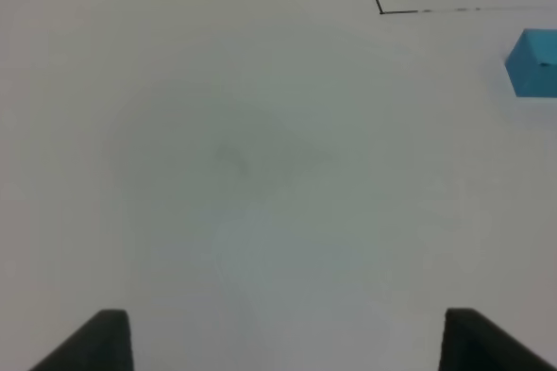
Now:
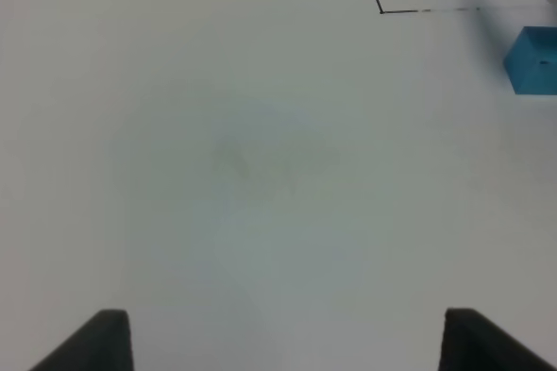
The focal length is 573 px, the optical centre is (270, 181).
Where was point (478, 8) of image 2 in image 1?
[478, 9]
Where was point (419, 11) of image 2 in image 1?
[420, 12]
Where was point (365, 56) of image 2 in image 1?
[367, 57]
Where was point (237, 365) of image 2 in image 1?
[238, 366]
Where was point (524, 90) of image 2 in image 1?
[525, 92]
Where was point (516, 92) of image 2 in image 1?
[518, 95]
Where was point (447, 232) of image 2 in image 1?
[447, 234]
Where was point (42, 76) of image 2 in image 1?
[43, 76]
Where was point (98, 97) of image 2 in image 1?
[100, 97]
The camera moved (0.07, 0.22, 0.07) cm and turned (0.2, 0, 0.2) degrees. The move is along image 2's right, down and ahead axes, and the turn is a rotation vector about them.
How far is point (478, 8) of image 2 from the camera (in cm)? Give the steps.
In image 1: (478, 9)
Lens distortion: small
Corrected for the turn = (478, 9) rotated by (-0.2, 0, -0.2) degrees = (477, 10)
Parallax in y = 10 - 8 = 2 px, too small to triangulate
Estimated depth ≈ 53.4 cm
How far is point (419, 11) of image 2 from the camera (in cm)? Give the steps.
In image 1: (420, 12)
Lens distortion: small
Corrected for the turn = (420, 12) rotated by (-0.2, 0, -0.2) degrees = (419, 14)
Parallax in y = 14 - 11 = 3 px, too small to triangulate
Estimated depth ≈ 52.7 cm
